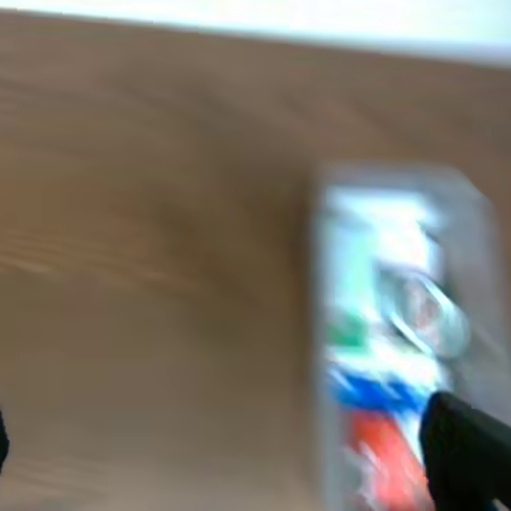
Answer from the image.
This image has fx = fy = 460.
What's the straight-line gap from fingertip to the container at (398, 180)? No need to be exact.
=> 15 inches
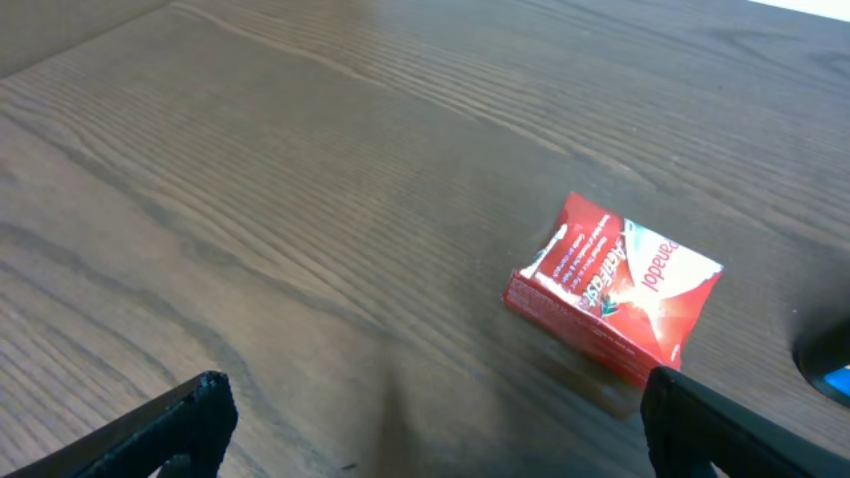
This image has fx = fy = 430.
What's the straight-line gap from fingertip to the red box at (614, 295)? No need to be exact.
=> 5 inches
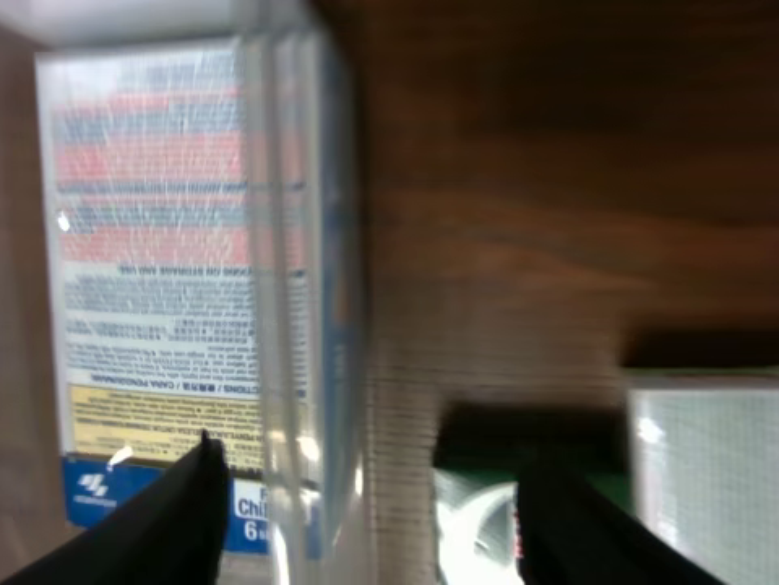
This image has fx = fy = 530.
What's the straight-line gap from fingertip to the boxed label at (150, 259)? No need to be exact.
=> 5 inches
